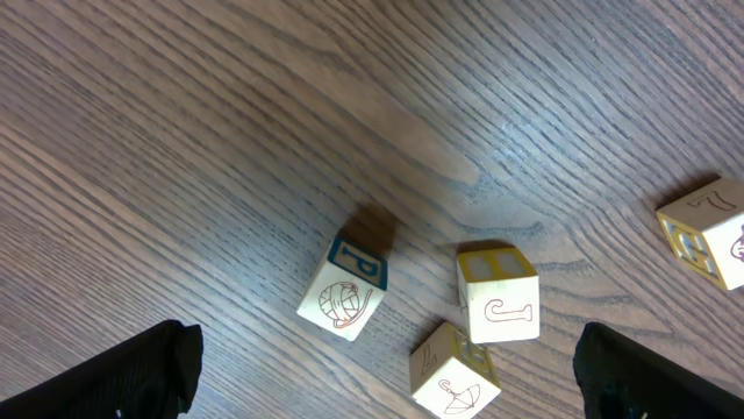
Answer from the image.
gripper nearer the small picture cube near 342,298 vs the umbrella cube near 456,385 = small picture cube
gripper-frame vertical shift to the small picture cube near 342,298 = 3.3 cm down
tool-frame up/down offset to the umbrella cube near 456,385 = 7.7 cm down
